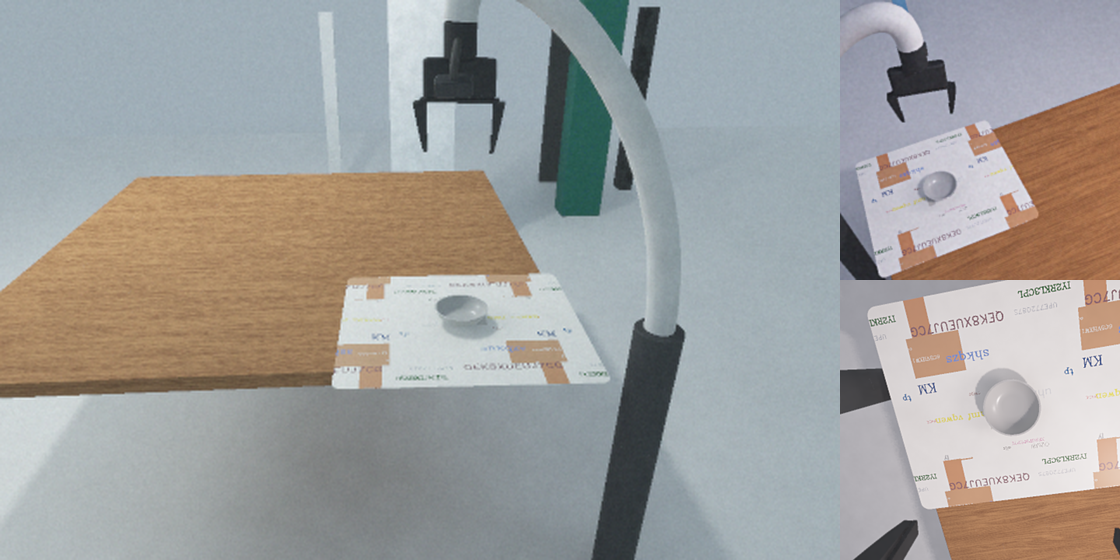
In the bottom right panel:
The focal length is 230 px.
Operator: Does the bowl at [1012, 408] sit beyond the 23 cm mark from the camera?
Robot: Yes
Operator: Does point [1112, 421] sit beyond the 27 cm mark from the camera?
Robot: Yes
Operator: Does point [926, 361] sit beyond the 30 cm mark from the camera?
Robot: Yes
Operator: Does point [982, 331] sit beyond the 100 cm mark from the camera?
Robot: No
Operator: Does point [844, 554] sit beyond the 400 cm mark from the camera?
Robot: No
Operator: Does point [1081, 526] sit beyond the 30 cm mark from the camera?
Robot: Yes
